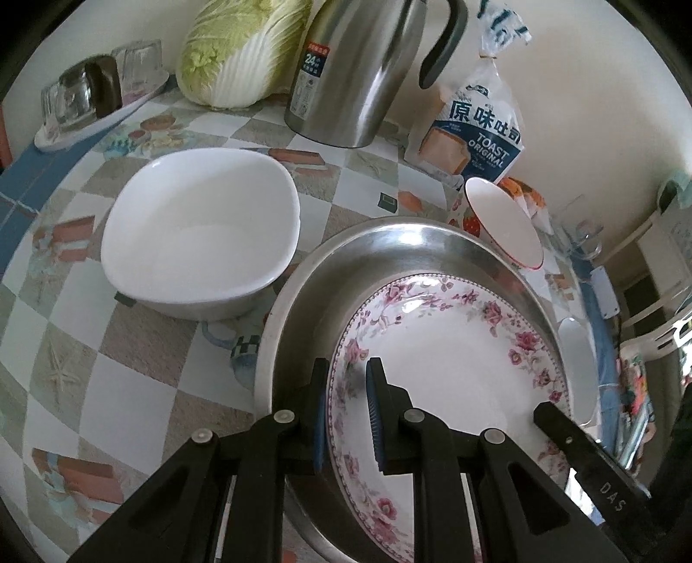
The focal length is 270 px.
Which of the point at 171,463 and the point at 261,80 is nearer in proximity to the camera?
the point at 171,463

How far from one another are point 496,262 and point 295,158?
0.220 metres

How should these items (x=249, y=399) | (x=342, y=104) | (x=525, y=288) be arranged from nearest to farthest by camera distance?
(x=249, y=399) < (x=525, y=288) < (x=342, y=104)

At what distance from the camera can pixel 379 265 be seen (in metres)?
0.150

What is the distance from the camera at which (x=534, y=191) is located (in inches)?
14.43

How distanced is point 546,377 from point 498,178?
260mm

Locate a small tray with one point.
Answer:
(60,140)

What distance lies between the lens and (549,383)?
151mm

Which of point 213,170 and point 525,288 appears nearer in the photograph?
point 213,170

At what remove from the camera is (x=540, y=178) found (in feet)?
1.301

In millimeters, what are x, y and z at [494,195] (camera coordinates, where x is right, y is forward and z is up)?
(168, 248, 115)

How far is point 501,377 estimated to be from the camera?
0.164 meters

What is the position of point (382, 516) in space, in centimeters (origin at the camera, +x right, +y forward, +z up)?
(1.7, 9.1, -10.1)

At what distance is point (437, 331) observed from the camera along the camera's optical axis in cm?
16.6

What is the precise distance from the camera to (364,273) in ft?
0.473

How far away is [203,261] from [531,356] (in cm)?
25.6

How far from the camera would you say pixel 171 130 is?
0.714 ft

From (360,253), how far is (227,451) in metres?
0.116
